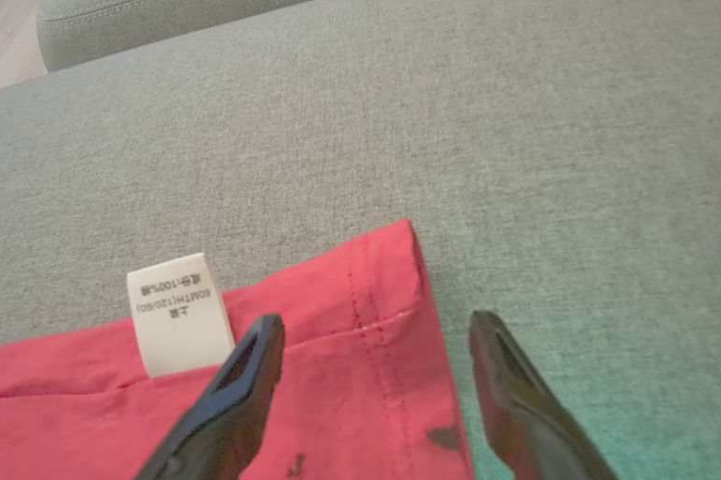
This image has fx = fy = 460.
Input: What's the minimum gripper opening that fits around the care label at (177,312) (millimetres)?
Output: Approximately 29 millimetres.
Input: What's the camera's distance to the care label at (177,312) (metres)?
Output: Approximately 0.144 metres.
